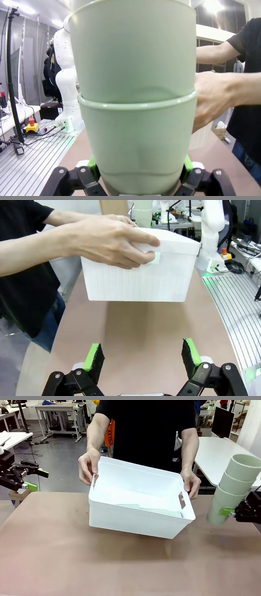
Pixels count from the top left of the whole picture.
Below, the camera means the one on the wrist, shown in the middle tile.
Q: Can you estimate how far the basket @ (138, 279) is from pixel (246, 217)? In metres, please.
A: It's about 3.189 metres.
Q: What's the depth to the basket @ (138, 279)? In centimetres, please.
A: I'd say 31.1 centimetres.
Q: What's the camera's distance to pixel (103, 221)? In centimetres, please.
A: Around 20.0 centimetres.
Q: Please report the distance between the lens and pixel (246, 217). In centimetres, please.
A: The depth is 191.5 centimetres.
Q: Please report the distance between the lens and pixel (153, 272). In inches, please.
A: 11.7 inches or so.
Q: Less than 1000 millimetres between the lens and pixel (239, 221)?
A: no
